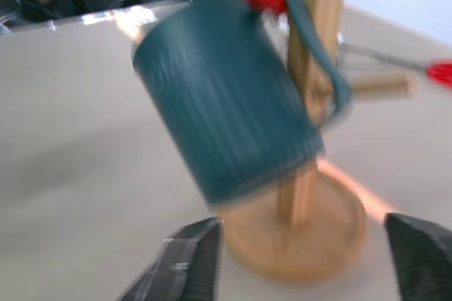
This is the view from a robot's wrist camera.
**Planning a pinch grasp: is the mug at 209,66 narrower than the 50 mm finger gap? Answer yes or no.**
No

